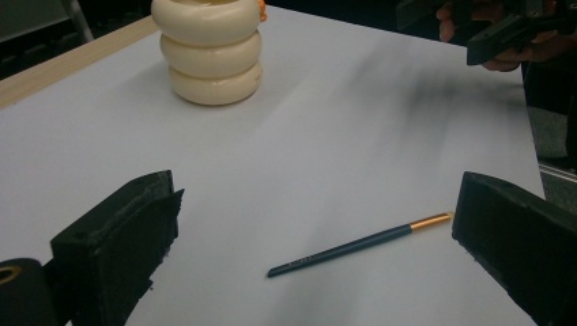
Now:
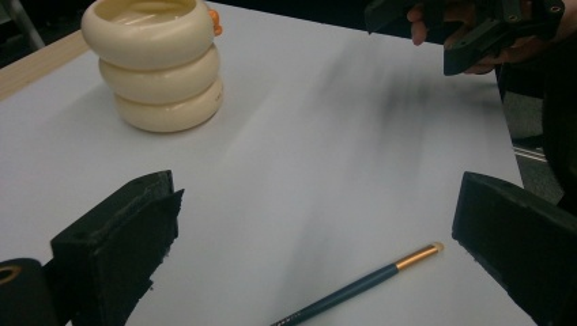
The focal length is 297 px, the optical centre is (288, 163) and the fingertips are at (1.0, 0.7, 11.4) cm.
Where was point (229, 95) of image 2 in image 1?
[266, 80]
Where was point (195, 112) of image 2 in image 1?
[237, 88]
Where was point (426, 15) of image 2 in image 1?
[455, 14]
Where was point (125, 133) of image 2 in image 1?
[175, 104]
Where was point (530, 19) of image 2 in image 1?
[551, 15]
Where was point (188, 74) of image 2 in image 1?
[235, 53]
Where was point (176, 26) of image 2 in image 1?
[229, 9]
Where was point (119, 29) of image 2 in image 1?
[182, 8]
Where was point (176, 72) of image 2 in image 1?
[225, 50]
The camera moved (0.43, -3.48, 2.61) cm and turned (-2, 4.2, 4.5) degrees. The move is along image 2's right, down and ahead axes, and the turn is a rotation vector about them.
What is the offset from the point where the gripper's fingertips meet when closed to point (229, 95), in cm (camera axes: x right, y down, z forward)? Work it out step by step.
In image 1: (266, 80)
Lens distortion: small
Without the rotation = (266, 80) rotated by (2, -4.2, -4.5) degrees = (237, 71)
Shift in y = 71 - 95 = -24 px
Pixels from centre = 71 - 163 = -92 px
Depth = (focal length × move down - pixels from centre × move ahead) / shift = (297 × (-3.48) - (-92) × 2.61) / (-24) = (-1033.56 - (-240.12)) / (-24) = -793.44 / (-24) = 33.1 cm
Right of the camera = (x - centre x) × depth / focal length = (229 - 288) × 33.1 / 297 = -6.6 cm
Down from the camera = (y - centre y) × depth / focal length = (95 - 163) × 33.1 / 297 = -7.6 cm
Offset = (right, down, depth) - fingertips = (-6.6, -7.6, 33.1) - (1.0, 0.7, 11.4) = (-7.6, -8.3, 21.7) cm
Between the fingers? no
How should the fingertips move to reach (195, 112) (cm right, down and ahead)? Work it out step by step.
In image 1: (237, 88)
Lens distortion: small
Without the rotation = (237, 88) rotated by (2, -4.2, -4.5) degrees = (207, 81)
Shift in y = 81 - 112 = -31 px
Pixels from centre = 81 - 163 = -82 px
Depth = (focal length × move down - pixels from centre × move ahead) / shift = (297 × (-3.48) - (-82) × 2.61) / (-31) = (-1033.56 - (-214.02)) / (-31) = -819.54 / (-31) = 26.4 cm
Right of the camera = (x - centre x) × depth / focal length = (195 - 288) × 26.4 / 297 = -8.3 cm
Down from the camera = (y - centre y) × depth / focal length = (112 - 163) × 26.4 / 297 = -4.5 cm
Offset = (right, down, depth) - fingertips = (-8.3, -4.5, 26.4) - (1.0, 0.7, 11.4) = (-9.3, -5.2, 15.0) cm
Between the fingers? no
